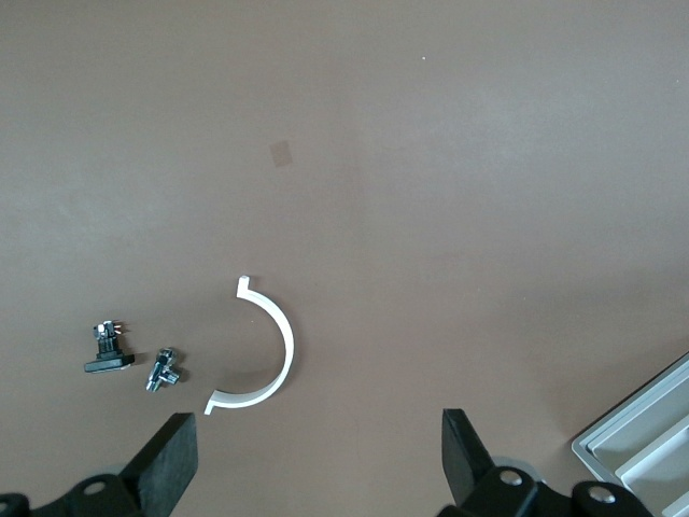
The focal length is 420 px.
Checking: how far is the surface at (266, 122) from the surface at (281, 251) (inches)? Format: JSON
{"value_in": 6.6}
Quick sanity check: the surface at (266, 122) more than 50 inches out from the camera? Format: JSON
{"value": false}
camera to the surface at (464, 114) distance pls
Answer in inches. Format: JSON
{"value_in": 20.9}
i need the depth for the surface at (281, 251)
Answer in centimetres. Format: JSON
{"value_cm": 55.4}
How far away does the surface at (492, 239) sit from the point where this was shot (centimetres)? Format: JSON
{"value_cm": 55.1}
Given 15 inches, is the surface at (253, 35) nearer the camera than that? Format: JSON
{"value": false}
